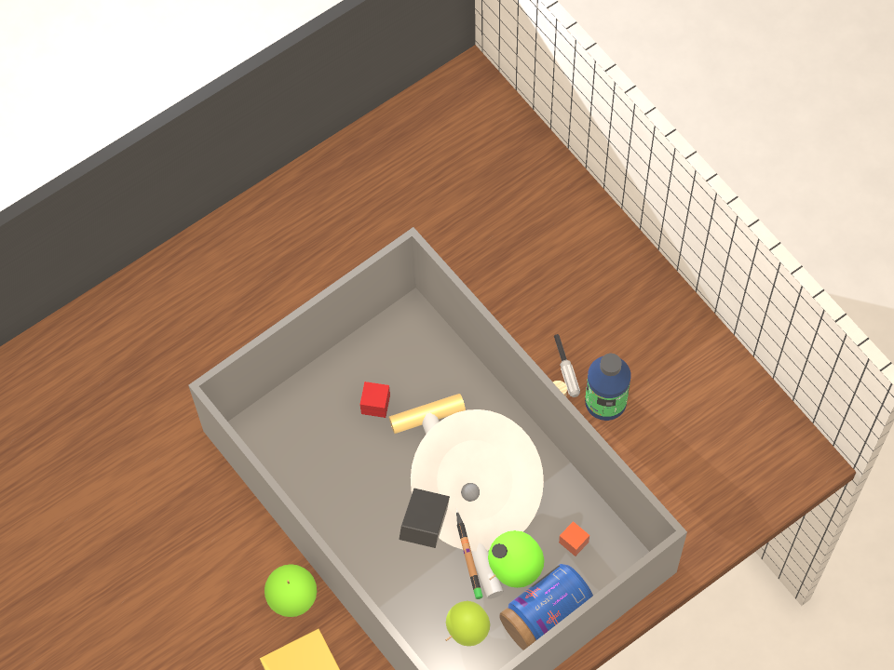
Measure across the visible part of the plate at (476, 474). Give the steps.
True size ~ 18.7 cm
Endpoints: (443, 419), (510, 530)
Size in pixels = sqrt((510 - 443)**2 + (530 - 419)**2) = 130 px
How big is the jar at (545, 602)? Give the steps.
True size ~ 12.6 cm
Endpoints: (508, 632), (580, 576)
Size in pixels = sqrt((580 - 508)**2 + (632 - 576)**2) = 91 px
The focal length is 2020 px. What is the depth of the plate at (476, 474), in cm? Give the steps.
Distance = focal length * true size / size in pixels = 2020 * 18.7 / 130 = 290.6 cm
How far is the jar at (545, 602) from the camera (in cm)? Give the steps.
Distance = focal length * true size / size in pixels = 2020 * 12.6 / 91 = 279.7 cm
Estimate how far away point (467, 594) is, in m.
2.87
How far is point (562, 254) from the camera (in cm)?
310.0
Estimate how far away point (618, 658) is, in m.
3.46
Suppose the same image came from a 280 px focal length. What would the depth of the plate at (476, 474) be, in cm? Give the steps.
Distance = focal length * true size / size in pixels = 280 * 18.7 / 130 = 40.3 cm
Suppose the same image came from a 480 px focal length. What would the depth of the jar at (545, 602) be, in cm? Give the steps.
Distance = focal length * true size / size in pixels = 480 * 12.6 / 91 = 66.5 cm
